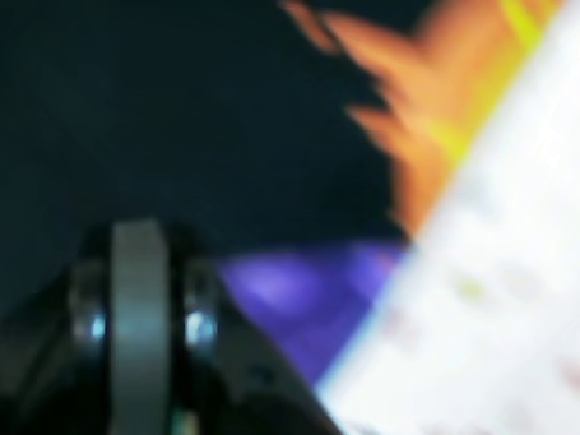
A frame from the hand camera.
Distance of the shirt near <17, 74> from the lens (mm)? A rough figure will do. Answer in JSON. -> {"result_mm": 199}
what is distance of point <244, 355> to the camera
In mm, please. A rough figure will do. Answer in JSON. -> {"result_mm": 89}
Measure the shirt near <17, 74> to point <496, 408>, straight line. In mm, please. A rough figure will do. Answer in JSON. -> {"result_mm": 163}
